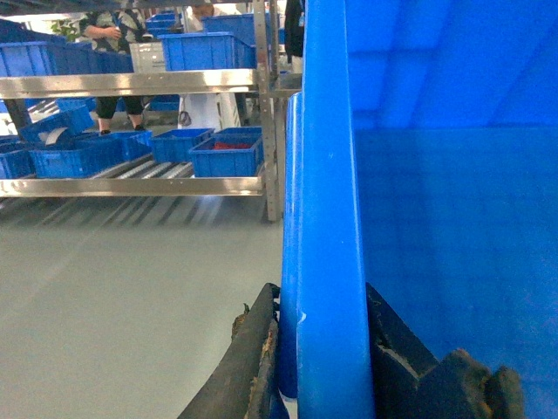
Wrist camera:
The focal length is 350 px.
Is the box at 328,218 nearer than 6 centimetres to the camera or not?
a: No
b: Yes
a: No
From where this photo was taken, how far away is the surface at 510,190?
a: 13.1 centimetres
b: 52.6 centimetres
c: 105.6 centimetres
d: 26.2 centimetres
d: 26.2 centimetres
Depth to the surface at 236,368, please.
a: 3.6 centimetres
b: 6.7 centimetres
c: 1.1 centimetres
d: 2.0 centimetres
b: 6.7 centimetres
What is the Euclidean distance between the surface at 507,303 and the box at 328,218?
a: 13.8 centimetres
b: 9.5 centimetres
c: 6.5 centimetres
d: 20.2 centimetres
d: 20.2 centimetres
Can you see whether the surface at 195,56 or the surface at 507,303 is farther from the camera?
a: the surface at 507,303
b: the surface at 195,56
b: the surface at 195,56
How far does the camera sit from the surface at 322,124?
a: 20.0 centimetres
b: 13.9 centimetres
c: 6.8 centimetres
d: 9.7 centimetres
d: 9.7 centimetres
